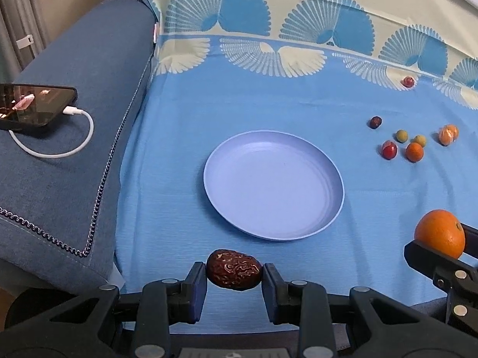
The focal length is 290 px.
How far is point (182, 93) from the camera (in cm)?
54.5
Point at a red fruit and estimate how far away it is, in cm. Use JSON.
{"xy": [388, 150], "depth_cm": 45.4}
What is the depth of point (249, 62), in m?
0.627
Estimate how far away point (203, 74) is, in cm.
59.4
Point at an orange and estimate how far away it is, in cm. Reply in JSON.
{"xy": [439, 230], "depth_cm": 14.2}
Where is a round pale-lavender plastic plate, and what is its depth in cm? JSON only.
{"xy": [270, 183], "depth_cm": 41.2}
